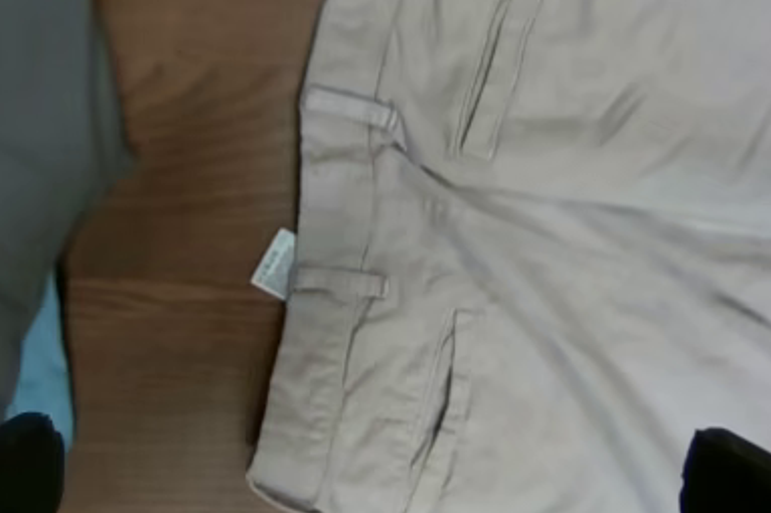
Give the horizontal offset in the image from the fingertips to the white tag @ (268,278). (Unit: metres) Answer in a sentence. The horizontal offset in the image from the tool tip to the white tag @ (268,278) is 0.06 m to the left.
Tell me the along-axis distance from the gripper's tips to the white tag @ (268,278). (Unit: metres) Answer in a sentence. The fingertips would draw level with the white tag @ (268,278) after a forward move of 0.26 m.
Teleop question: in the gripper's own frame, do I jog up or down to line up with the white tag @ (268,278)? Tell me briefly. It's down in the gripper's frame.
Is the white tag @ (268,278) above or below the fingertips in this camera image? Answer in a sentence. In the camera image, the white tag @ (268,278) is above the fingertips.
